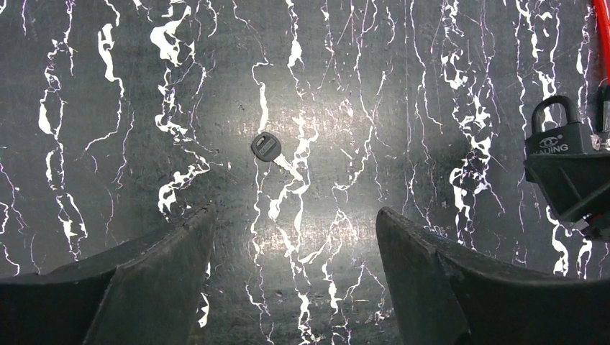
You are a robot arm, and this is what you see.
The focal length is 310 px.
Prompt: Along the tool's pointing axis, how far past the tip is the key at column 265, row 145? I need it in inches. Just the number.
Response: 5.6

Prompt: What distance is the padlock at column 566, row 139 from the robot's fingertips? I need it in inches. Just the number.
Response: 11.6

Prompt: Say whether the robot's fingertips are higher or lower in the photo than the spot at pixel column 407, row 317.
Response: higher

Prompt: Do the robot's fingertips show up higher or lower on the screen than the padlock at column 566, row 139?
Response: lower

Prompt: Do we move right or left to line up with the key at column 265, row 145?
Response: left

